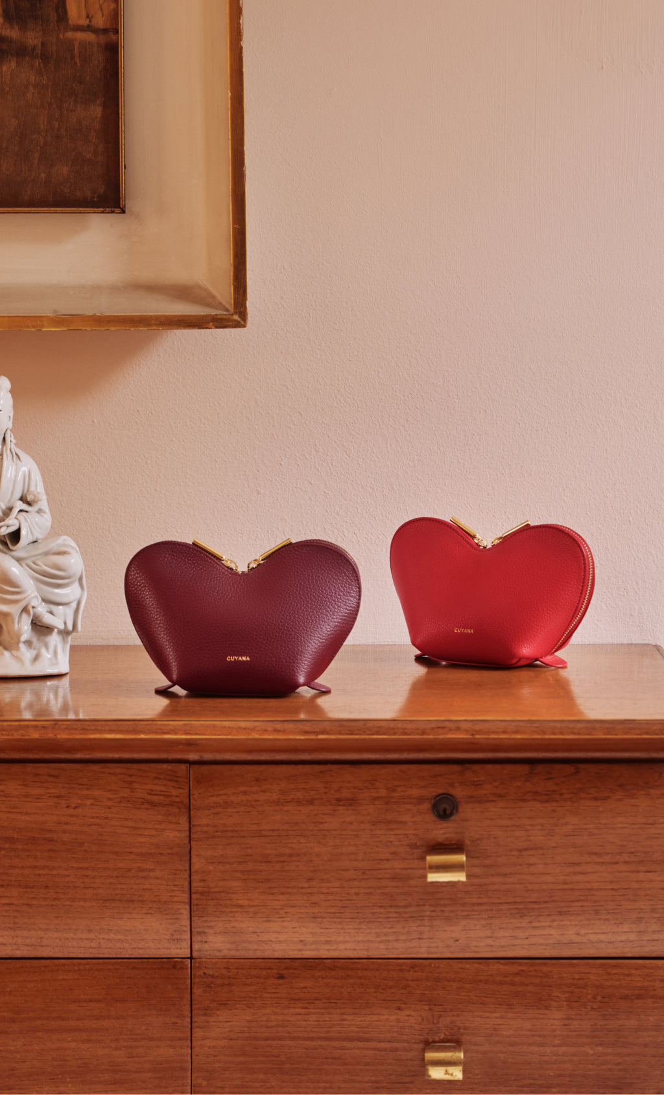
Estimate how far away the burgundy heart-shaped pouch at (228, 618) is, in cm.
175.3
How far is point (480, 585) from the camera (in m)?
1.858
